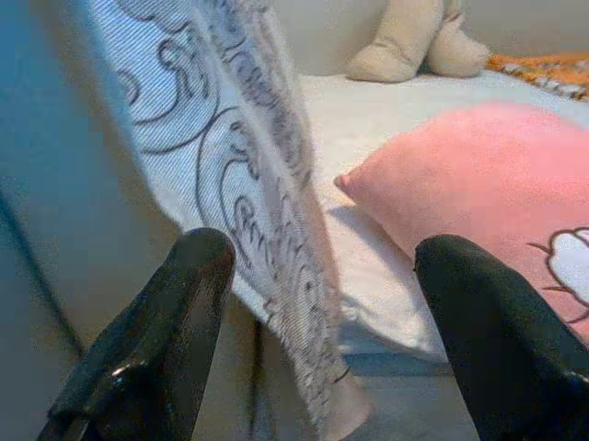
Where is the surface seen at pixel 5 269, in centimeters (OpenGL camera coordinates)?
(-17.8, -2.9, -22.8)

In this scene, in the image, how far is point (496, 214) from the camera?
355 mm

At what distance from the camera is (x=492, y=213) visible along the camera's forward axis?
357 millimetres

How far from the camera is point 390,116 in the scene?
35.31 inches

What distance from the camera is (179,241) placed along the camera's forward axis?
3.88 inches

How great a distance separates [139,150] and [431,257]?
10.6 cm

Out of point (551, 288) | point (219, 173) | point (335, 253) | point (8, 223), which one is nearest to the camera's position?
point (219, 173)

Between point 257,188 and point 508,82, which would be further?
point 508,82

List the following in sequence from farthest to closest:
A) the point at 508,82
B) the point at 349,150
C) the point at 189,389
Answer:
the point at 508,82 → the point at 349,150 → the point at 189,389

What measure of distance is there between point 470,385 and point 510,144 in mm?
387

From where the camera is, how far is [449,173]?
401mm

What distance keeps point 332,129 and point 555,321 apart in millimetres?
803

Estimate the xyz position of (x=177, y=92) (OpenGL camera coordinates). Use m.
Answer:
(-0.051, 0.055, -0.158)

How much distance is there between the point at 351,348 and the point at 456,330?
1.089ft

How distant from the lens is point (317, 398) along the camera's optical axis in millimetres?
257

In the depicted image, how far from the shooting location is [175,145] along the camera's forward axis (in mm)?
152

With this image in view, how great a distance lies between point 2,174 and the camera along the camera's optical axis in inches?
8.10

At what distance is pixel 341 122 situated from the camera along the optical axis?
867mm

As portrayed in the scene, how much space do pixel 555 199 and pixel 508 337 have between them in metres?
0.342

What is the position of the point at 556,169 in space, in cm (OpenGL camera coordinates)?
(25.0, 5.2, -36.0)

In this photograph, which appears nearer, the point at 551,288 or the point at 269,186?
the point at 269,186

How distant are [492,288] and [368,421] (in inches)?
16.57

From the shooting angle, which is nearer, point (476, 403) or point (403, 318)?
point (476, 403)
